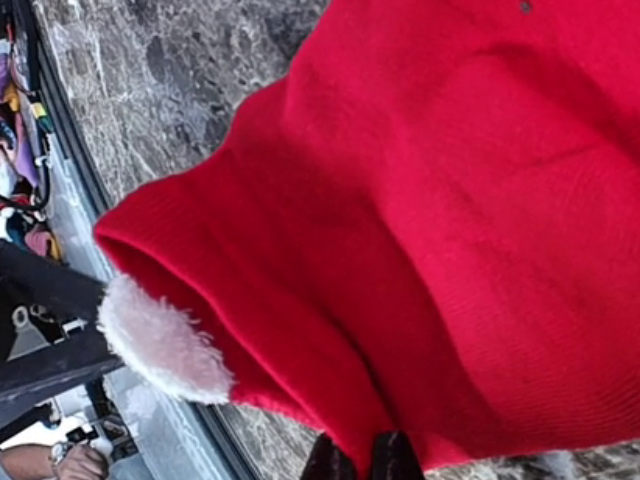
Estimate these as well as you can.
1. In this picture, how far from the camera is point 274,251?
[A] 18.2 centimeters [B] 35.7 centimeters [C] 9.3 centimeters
C
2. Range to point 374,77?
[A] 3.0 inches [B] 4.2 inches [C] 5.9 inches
A
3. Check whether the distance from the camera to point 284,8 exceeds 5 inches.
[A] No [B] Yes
A
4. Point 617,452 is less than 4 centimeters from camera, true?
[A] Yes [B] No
B
